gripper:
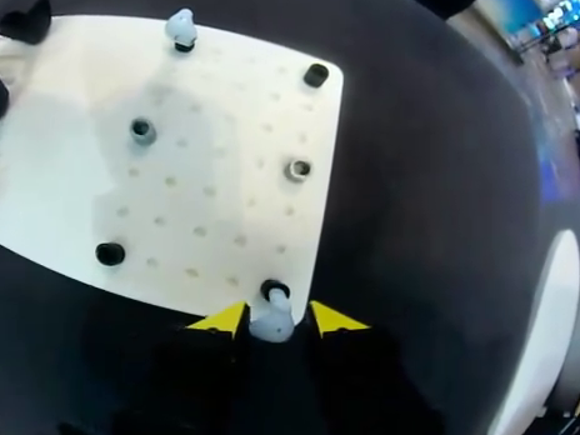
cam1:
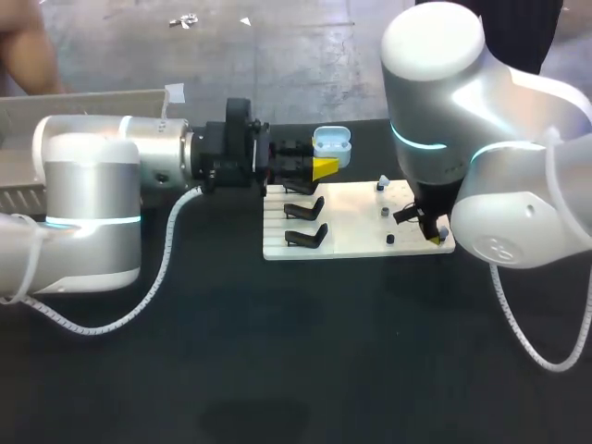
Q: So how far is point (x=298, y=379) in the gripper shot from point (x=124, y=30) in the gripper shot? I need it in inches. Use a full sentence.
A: The distance separating point (x=298, y=379) in the gripper shot and point (x=124, y=30) in the gripper shot is roughly 9.4 in.
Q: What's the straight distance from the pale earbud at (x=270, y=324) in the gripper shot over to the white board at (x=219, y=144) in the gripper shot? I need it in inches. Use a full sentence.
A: In the real scene, the pale earbud at (x=270, y=324) in the gripper shot and the white board at (x=219, y=144) in the gripper shot are separated by 3.4 in, point to point.
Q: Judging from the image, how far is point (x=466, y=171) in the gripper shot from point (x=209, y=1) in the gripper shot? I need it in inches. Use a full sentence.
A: The vector from point (x=466, y=171) in the gripper shot to point (x=209, y=1) in the gripper shot has a length of 9.5 in.
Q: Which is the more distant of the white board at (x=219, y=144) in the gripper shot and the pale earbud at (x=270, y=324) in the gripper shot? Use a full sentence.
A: Of the white board at (x=219, y=144) in the gripper shot and the pale earbud at (x=270, y=324) in the gripper shot, the one farther from the camera is the white board.
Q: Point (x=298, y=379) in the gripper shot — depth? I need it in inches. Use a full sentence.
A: Along the camera's viewing axis, point (x=298, y=379) in the gripper shot is 5.3 in out.
